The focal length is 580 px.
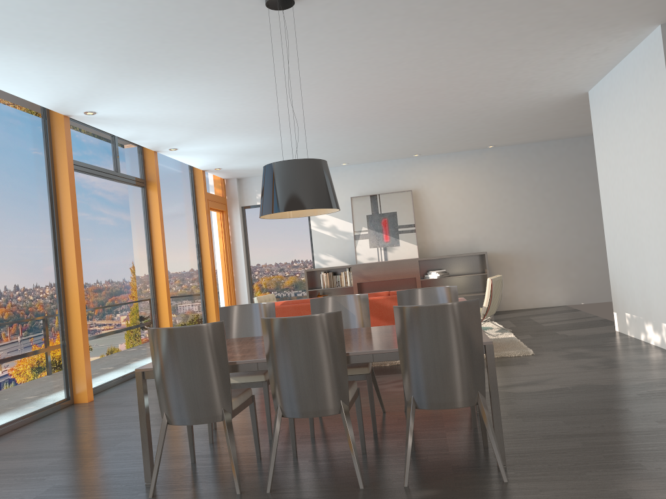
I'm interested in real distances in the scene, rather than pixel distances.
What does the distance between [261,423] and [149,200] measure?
4.87 meters

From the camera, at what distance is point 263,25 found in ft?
14.8

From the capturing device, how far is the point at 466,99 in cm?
734

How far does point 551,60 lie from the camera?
612 cm

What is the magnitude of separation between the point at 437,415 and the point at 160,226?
550 centimetres

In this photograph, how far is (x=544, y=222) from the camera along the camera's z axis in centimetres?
1098

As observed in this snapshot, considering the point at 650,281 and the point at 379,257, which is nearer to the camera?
the point at 650,281

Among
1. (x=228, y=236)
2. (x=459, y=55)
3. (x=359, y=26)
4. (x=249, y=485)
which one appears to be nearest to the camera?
(x=249, y=485)

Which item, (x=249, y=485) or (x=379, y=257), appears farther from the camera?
(x=379, y=257)

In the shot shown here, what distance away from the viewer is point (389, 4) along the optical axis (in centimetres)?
436

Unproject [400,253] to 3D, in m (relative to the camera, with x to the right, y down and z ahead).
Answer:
(1.30, 0.16, 11.01)

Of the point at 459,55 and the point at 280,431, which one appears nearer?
the point at 280,431

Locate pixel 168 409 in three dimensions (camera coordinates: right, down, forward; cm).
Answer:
(-96, 97, 338)

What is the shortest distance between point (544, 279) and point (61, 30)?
9.30 m

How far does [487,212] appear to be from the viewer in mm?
11138

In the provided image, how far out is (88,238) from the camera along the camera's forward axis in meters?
6.90

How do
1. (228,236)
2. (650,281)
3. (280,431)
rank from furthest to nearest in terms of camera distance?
(228,236) > (650,281) > (280,431)

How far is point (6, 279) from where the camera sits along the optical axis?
5450 millimetres

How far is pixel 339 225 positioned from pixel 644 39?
6.72 metres

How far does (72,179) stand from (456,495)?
17.4 ft

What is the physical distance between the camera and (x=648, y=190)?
19.7ft

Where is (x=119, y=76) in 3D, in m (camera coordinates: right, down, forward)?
(-1.98, -1.55, 5.33)

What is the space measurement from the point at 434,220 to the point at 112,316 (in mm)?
6375
